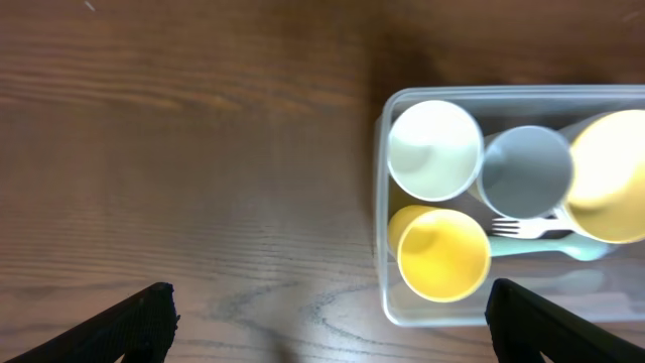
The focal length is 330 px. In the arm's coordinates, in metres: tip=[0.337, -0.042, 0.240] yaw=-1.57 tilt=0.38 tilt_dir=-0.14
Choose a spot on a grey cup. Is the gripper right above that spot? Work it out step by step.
Grey cup: pixel (522, 183)
Going straight down, the gripper lands at: (310, 195)
Error right in the picture ≈ 0.182 m
Error up in the picture ≈ 0.021 m
Picture right, in the arm's axes = (cos(yaw), sin(yaw)) = (cos(-1.57), sin(-1.57)) = (0.001, -1.000)
Picture up, in the arm's axes = (-sin(yaw), cos(yaw)) = (1.000, 0.001)
Move = error right * picture right + error up * picture up = 0.182 * (0.001, -1.000) + 0.021 * (1.000, 0.001) = (0.021, -0.182) m
New position = tip + move = (0.337, -0.042) + (0.021, -0.182) = (0.358, -0.224) m
Distance to move = sqrt(0.021^2 + (-0.182)^2) = 0.183 m
Lined up (within 0.02 m)? 0.183 >= 0.02, so no
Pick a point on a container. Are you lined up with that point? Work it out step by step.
Container: pixel (597, 287)
Going straight down, the gripper lands at: (310, 195)
Error right in the picture ≈ 0.328 m
Error up in the picture ≈ -0.103 m
Picture right, in the arm's axes = (cos(yaw), sin(yaw)) = (cos(-1.57), sin(-1.57)) = (0.001, -1.000)
Picture up, in the arm's axes = (-sin(yaw), cos(yaw)) = (1.000, 0.001)
Move = error right * picture right + error up * picture up = 0.328 * (0.001, -1.000) + (-0.103) * (1.000, 0.001) = (-0.103, -0.328) m
New position = tip + move = (0.337, -0.042) + (-0.103, -0.328) = (0.234, -0.370) m
Distance to move = sqrt((-0.103)^2 + (-0.328)^2) = 0.344 m
Lined up (within 0.02 m)? 0.344 >= 0.02, so no
